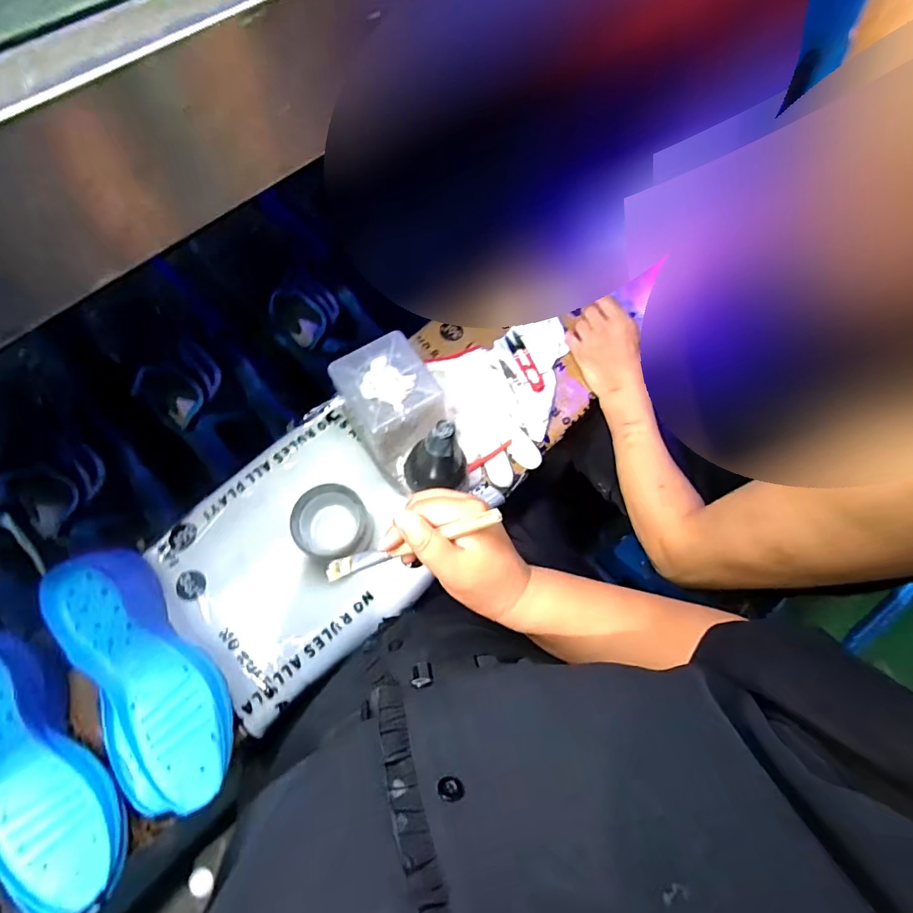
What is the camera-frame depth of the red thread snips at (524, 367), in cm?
65.1
